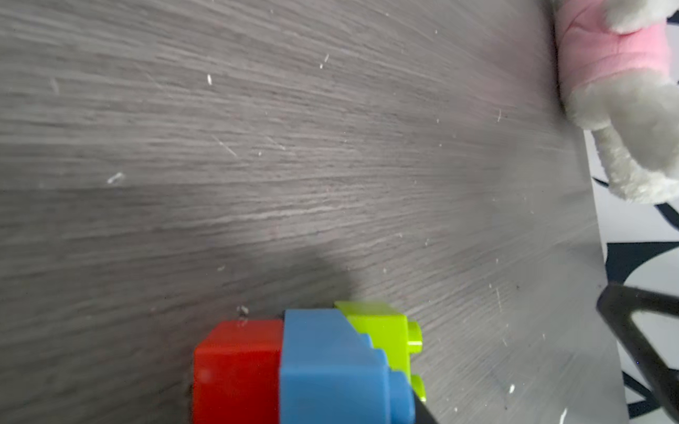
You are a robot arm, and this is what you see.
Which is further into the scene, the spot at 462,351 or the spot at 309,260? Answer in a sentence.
The spot at 462,351 is further.
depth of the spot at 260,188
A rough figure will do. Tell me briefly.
Around 12 cm.
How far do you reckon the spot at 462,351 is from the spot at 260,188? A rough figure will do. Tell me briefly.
Looks like 16 cm.
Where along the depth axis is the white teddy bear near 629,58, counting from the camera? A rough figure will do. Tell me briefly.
Somewhere near 39 cm.
